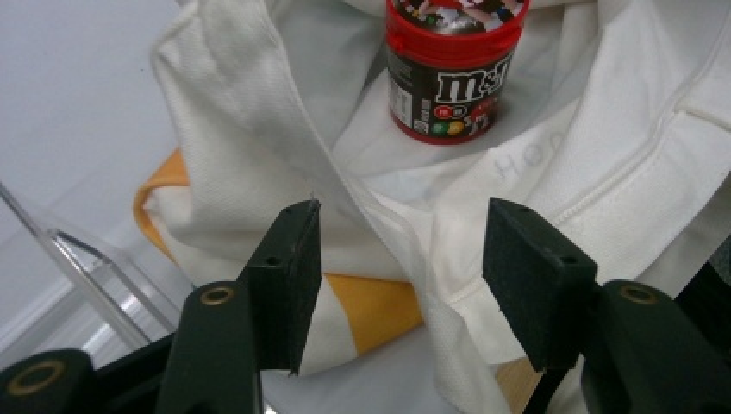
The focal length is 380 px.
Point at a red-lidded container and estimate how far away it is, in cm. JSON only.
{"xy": [452, 38], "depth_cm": 15.4}
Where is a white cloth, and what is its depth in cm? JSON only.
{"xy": [602, 150], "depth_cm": 13.3}
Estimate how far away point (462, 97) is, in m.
0.181
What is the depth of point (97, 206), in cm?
21.5
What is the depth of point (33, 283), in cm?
19.5
